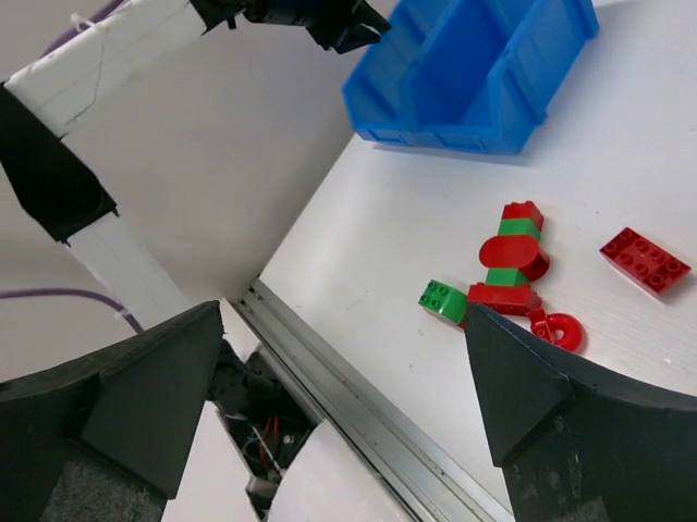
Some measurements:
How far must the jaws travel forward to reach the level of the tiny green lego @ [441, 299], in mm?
The tiny green lego @ [441, 299]: 175mm.
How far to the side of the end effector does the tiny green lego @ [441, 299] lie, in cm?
Roughly 9.2cm to the right for the tiny green lego @ [441, 299].
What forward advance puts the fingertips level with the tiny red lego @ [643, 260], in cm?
The tiny red lego @ [643, 260] is 14.7cm ahead.
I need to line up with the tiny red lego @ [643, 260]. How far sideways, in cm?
About 24.4cm to the right, I think.
